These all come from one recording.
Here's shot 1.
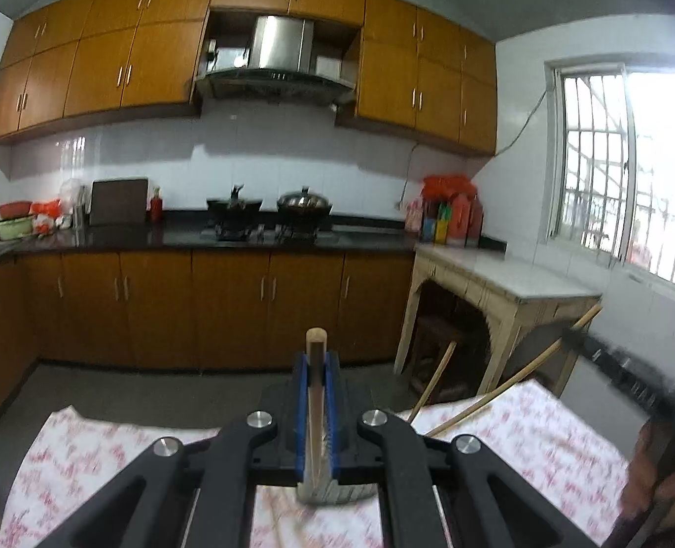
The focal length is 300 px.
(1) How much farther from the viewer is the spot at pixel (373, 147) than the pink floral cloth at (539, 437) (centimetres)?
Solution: 150.0 cm.
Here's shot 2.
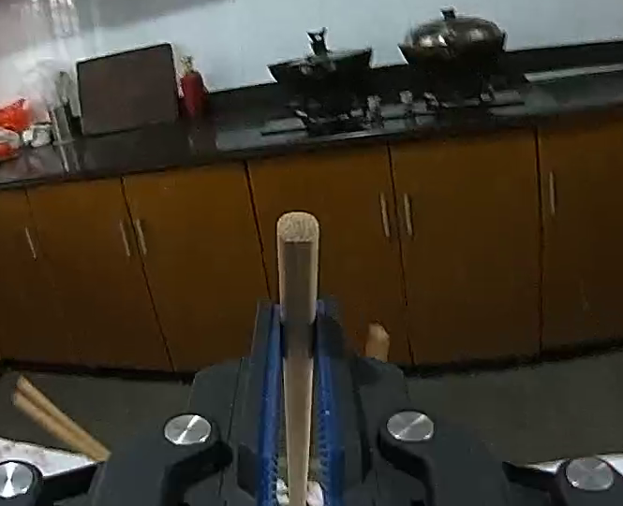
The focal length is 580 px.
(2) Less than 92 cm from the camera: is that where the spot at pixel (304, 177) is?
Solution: No.
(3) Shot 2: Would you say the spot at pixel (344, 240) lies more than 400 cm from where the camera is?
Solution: No.
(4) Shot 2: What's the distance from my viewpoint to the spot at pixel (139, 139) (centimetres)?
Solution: 187.3 cm.
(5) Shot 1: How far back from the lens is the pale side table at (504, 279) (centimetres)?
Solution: 109.2 cm.
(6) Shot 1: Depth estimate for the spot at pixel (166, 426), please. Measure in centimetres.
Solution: 108.9 cm.
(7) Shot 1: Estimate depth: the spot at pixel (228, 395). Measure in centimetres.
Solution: 140.3 cm.
